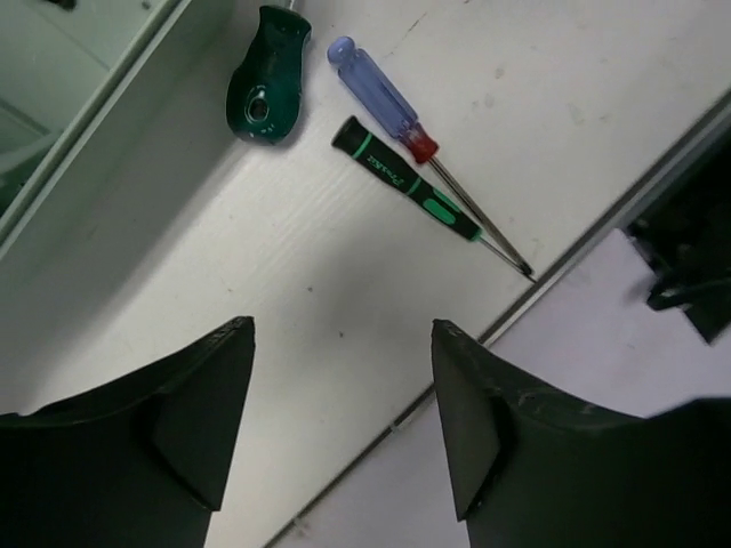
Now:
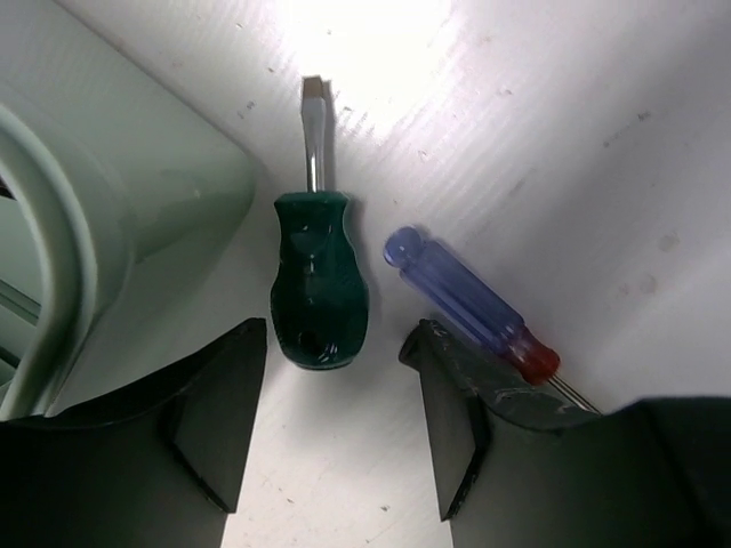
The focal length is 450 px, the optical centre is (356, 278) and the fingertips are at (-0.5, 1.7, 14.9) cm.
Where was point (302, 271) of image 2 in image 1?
[267, 58]
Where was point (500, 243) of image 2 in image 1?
[402, 64]
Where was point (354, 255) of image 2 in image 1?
[301, 73]
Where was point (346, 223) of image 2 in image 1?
[304, 45]
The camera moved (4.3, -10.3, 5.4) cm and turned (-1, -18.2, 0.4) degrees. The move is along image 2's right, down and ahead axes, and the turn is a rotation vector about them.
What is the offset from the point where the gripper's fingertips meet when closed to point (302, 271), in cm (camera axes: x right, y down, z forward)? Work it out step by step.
Match in image 1: (267, 58)
Lens distortion: small
With the camera's turn undone = (267, 58) rotated by (1, 18.2, -0.4) degrees = (410, 51)
Parallax in y = 51 - 271 = -220 px
Pixels from centre = 51 - 278 = -227 px
Depth = (focal length * move down - pixels from centre * move ahead) / parallax = (450 * (-10.3) - (-227) * 5.4) / (-220) = (-4635 - (-1225.8)) / (-220) = -3409.2 / (-220) = 15.5 cm
Right of the camera = (x - centre x) * depth / focal length = (302 - 356) * 15.5 / 450 = -1.9 cm
Down from the camera = (y - centre y) * depth / focal length = (271 - 278) * 15.5 / 450 = -0.2 cm
Offset = (right, down, depth) - fingertips = (-1.9, -0.2, 15.5) - (-0.5, 1.7, 14.9) = (-1.4, -1.9, 0.6) cm
Would the fingertips close on that exact spot? no
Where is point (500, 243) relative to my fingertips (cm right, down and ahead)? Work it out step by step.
Match in image 1: (402, 64)
Lens distortion: small
With the camera's turn undone = (402, 64) rotated by (1, 18.2, -0.4) degrees = (556, 34)
Parallax in y = 34 - 243 = -209 px
Pixels from centre = 34 - 278 = -244 px
Depth = (focal length * move down - pixels from centre * move ahead) / parallax = (450 * (-10.3) - (-244) * 5.4) / (-209) = (-4635 - (-1317.6)) / (-209) = -3317.4 / (-209) = 15.9 cm
Right of the camera = (x - centre x) * depth / focal length = (500 - 356) * 15.9 / 450 = 5.1 cm
Down from the camera = (y - centre y) * depth / focal length = (243 - 278) * 15.9 / 450 = -1.2 cm
Offset = (right, down, depth) - fingertips = (5.1, -1.2, 15.9) - (-0.5, 1.7, 14.9) = (5.6, -2.9, 1.0) cm
Would the fingertips close on that exact spot? no
